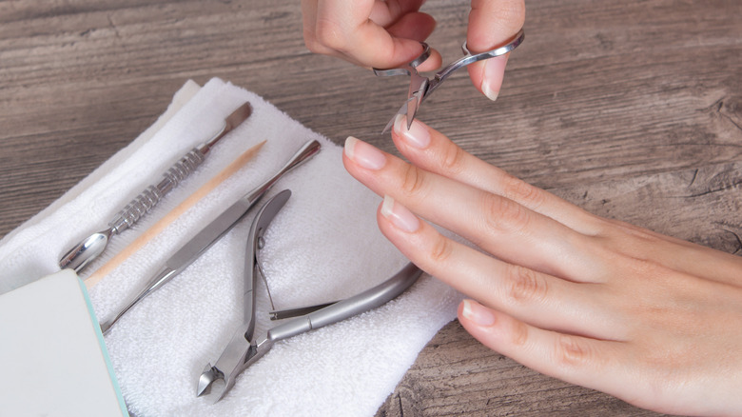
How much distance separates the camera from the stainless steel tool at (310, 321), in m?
It's roughly 0.345 m from the lens.
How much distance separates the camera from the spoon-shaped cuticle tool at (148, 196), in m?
It's roughly 0.389 m from the lens.
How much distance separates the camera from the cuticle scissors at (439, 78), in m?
It's roughly 0.346 m from the lens.
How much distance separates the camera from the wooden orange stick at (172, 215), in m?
It's roughly 0.384 m from the lens.
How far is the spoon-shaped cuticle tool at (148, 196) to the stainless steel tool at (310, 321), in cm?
Somewhere around 10.0 cm.
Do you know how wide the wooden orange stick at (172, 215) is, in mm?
Somewhere near 3 mm.
